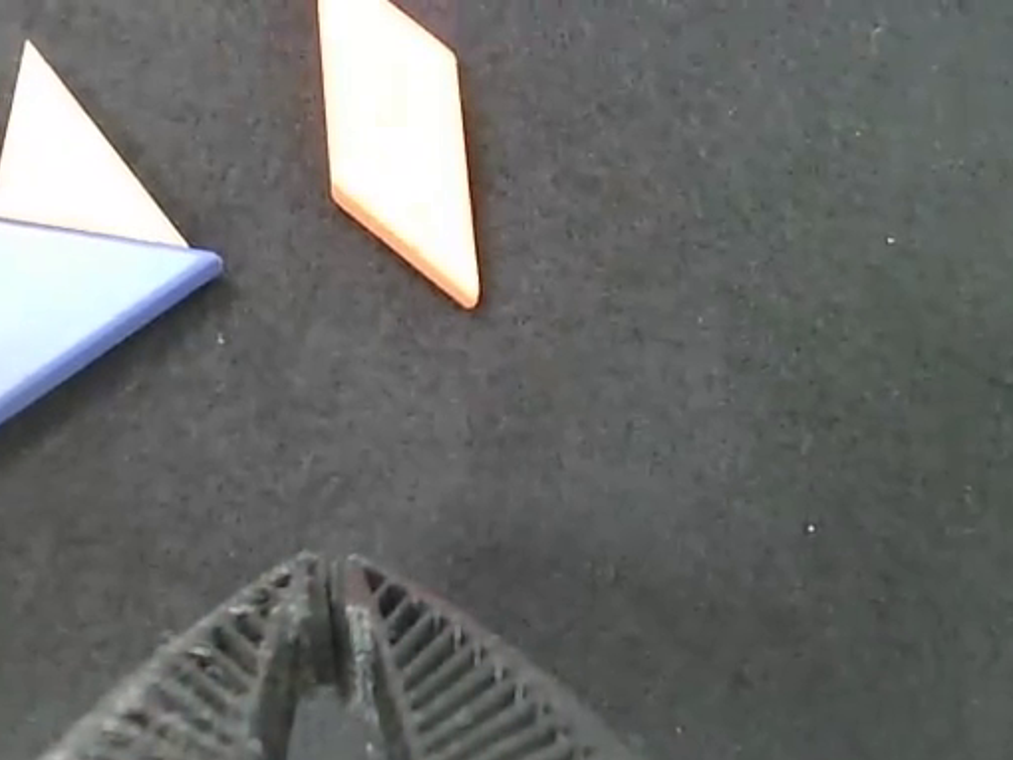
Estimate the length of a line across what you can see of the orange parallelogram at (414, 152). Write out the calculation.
Physical span: about 2.6 cm
Edges: (329, 161), (465, 147)
Span in pixels = sqrt((465 - 329)^2 + (161 - 147)^2) = 137 px
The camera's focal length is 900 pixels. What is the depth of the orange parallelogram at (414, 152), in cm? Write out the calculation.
Depth = focal length * physical span / span in pixels = 900 * 2.6 / 137 = 17.1 cm
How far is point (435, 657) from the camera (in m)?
0.107
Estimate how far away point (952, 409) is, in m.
0.178
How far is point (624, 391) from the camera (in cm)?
17.3
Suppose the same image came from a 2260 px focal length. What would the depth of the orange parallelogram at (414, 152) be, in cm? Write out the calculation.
Depth = focal length * physical span / span in pixels = 2260 * 2.6 / 137 = 42.9 cm
